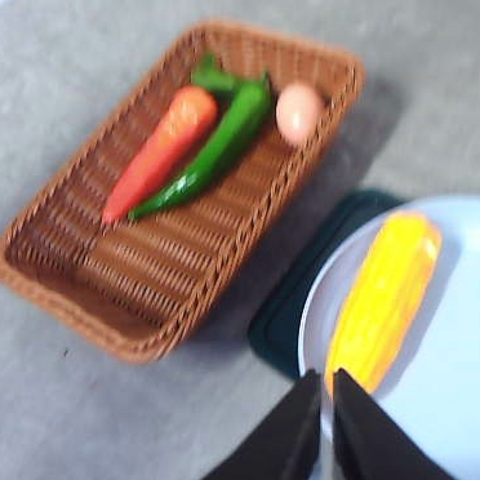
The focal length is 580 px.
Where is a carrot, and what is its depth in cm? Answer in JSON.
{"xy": [189, 118], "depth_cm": 50.3}
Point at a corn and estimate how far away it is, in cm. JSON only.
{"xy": [383, 300], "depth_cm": 36.6}
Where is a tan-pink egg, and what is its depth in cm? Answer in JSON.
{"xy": [301, 106], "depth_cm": 47.6}
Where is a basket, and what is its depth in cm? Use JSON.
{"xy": [134, 285], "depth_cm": 47.1}
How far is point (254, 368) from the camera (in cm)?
41.8
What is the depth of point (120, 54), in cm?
66.1
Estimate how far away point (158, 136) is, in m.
0.505
